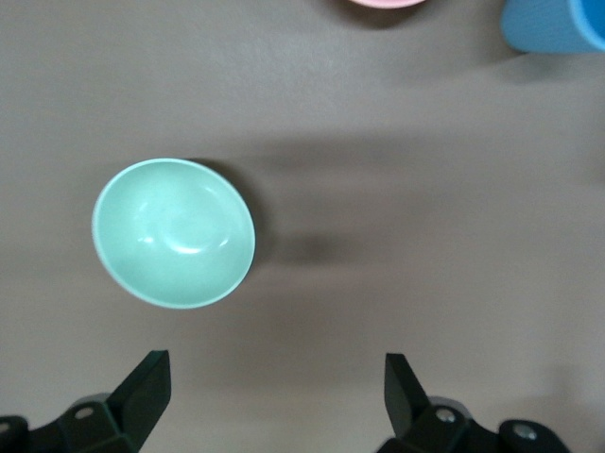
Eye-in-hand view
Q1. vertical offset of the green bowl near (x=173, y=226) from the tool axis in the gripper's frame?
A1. 1.5 inches up

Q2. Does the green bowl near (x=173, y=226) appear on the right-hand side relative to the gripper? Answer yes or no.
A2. no

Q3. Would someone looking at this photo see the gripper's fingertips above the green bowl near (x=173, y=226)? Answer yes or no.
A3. no

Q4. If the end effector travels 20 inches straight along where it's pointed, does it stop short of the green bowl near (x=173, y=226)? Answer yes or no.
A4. no

